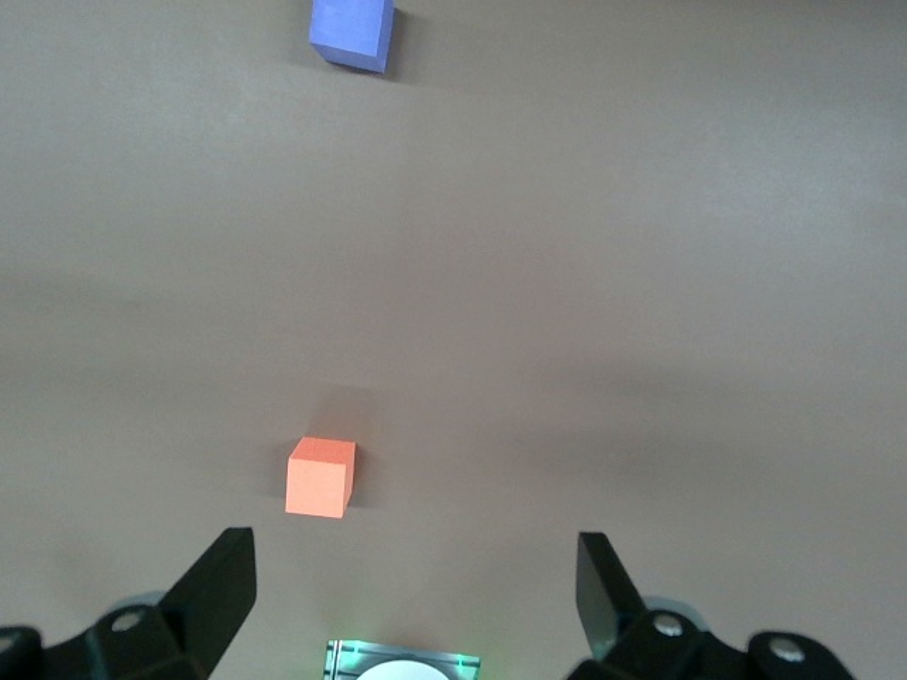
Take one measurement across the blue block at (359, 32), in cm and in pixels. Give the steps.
Actual size: about 7.0 cm
Edge pixels: (310, 26), (390, 37)
Size in pixels = sqrt((390 - 310)^2 + (37 - 26)^2) = 81 px
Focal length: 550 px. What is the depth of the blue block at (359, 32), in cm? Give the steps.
Depth = focal length * actual size / size in pixels = 550 * 7.0 / 81 = 47.5 cm
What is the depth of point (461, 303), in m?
0.586
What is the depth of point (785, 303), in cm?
59.1
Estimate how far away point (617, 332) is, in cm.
59.6
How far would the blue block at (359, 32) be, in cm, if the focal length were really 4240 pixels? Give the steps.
Depth = focal length * actual size / size in pixels = 4240 * 7.0 / 81 = 366.4 cm
